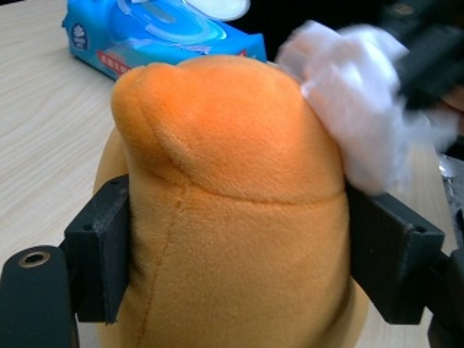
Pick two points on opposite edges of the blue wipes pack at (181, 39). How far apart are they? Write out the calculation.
Actual size ≈ 20.5 cm
Edges: (70, 39), (263, 39)
Size in pixels = 263 − 70 = 193 px
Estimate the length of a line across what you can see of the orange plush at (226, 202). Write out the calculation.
Actual size ≈ 5.5 cm
Edges: (131, 205), (346, 199)
Size in pixels = √((346 − 131)² + (205 − 199)²) = 215 px
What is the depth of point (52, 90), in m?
0.306
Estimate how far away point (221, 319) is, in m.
0.073
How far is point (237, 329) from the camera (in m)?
0.073
